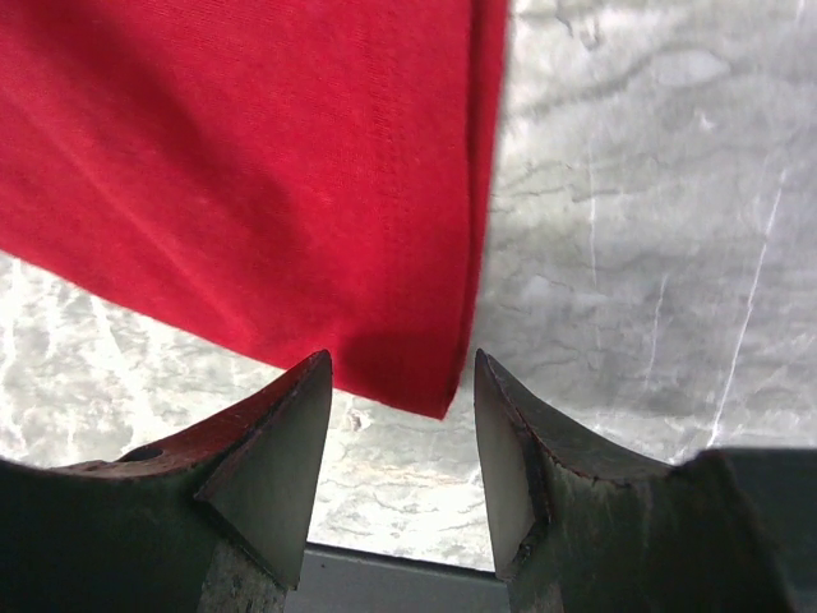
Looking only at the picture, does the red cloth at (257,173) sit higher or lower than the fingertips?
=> higher
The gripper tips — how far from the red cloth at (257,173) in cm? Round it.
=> ~7 cm
